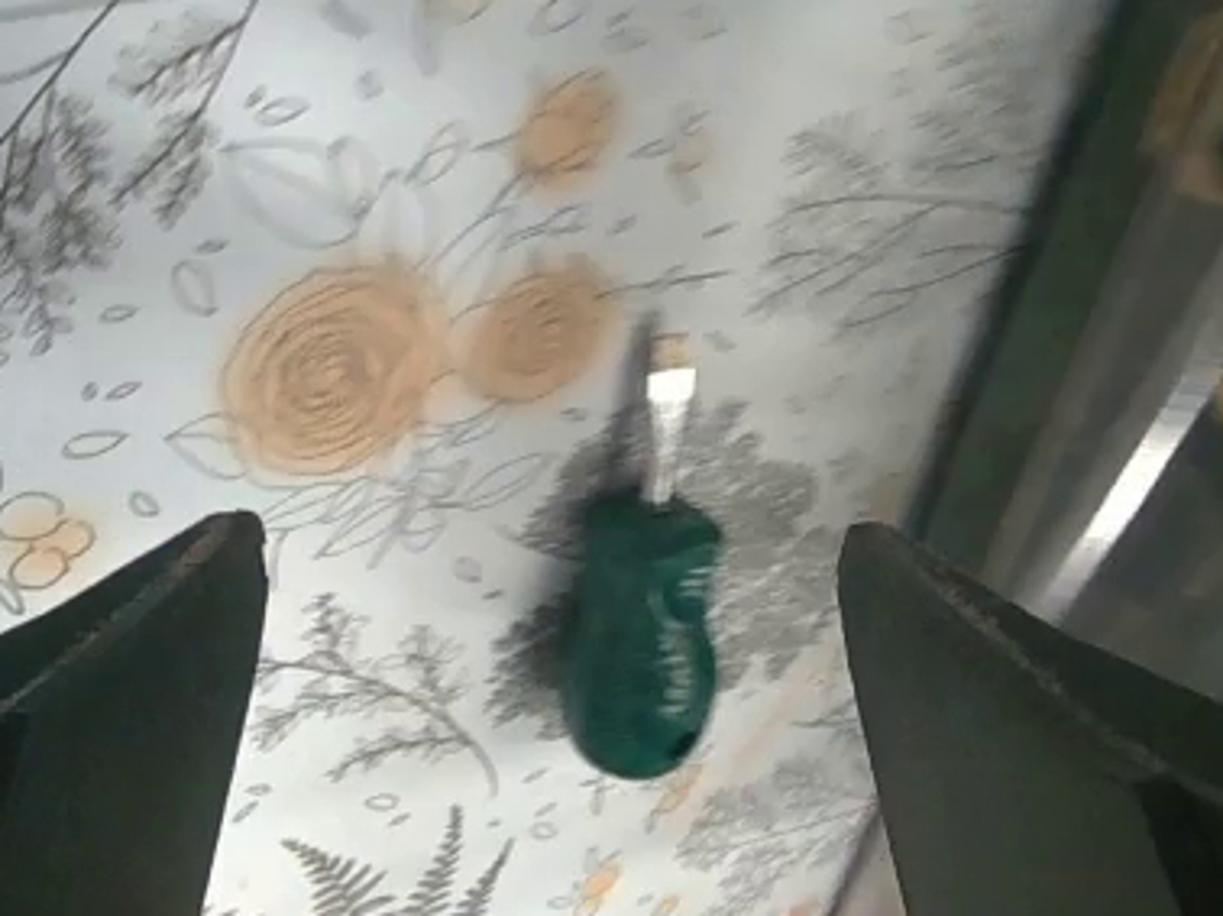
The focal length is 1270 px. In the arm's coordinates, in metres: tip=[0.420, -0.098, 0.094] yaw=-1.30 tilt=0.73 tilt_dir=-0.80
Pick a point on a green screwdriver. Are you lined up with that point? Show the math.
Green screwdriver: at (639, 655)
Going straight down, the gripper lands at: (276, 323)
Offset right in the image ≈ 0.056 m
Offset up in the image ≈ -0.082 m
Image right, in the arm's axes = (cos(yaw), sin(yaw)) = (cos(-1.30), sin(-1.30)) = (0.267, -0.964)
Image up, in the arm's axes = (-sin(yaw), cos(yaw)) = (0.964, 0.267)
Move = offset right × image right + offset up × image up = 0.056 × (0.267, -0.964) + (-0.082) × (0.964, 0.267) = (-0.064, -0.076) m
Goal = tip + move = (0.420, -0.098) + (-0.064, -0.076) = (0.356, -0.174) m
Distance to move = √((-0.064)² + (-0.076)²) = 0.099 m
Lined up (within 0.02 m)? 0.099 ≥ 0.02, so no
